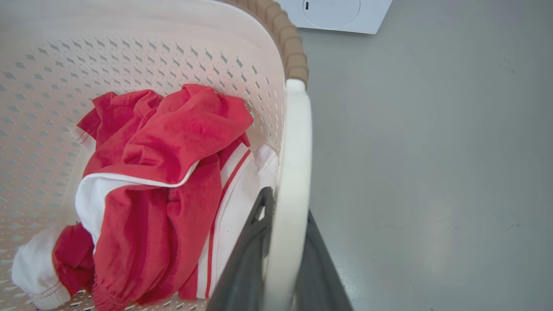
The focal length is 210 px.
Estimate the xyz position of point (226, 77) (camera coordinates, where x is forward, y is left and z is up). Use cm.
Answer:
(16.5, 3.9, 6.0)

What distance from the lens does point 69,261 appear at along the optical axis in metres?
0.154

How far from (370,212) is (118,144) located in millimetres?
260

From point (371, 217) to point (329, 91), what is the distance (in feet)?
0.487

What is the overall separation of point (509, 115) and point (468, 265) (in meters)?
0.165

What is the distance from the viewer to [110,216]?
13.6cm

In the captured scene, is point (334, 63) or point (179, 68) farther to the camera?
point (334, 63)

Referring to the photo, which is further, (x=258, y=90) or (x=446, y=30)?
(x=446, y=30)

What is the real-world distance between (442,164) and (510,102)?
0.350 ft

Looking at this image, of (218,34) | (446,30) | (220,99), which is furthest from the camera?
(446,30)

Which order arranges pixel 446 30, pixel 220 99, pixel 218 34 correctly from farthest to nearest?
pixel 446 30, pixel 220 99, pixel 218 34

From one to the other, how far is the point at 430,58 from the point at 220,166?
0.266 m

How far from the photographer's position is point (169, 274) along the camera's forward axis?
0.535 feet

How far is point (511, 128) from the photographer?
0.713ft

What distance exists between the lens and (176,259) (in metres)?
0.161

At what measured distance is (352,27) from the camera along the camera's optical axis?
23.2 cm

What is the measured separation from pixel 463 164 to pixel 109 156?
356 mm

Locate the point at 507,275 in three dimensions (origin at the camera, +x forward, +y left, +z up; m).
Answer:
(0.192, -0.223, -0.116)

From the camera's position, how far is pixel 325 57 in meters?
0.261

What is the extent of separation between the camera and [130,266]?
0.147m

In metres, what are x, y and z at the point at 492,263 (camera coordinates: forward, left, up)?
(0.197, -0.210, -0.105)

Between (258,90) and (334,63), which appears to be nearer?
(258,90)

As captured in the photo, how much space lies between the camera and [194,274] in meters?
0.170
